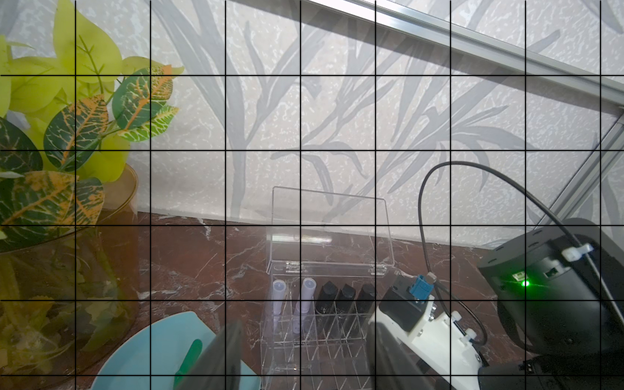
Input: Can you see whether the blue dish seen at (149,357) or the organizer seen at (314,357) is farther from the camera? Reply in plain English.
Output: Farther: the organizer
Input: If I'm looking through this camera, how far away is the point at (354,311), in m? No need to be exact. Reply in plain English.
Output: Maybe 0.33m.
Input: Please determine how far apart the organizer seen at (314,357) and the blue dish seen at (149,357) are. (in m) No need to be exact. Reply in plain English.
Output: Close to 0.19m.
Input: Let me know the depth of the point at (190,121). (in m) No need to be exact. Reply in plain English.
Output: Looks like 0.44m.
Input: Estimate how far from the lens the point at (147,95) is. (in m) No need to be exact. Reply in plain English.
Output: Looks like 0.20m.
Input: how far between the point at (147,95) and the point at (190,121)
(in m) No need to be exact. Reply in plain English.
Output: Approximately 0.25m.
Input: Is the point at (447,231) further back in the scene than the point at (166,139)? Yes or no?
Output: yes
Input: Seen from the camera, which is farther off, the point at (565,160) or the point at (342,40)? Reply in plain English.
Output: It's the point at (565,160).
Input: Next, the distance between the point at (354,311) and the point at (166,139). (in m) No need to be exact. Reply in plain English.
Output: Just about 0.42m.
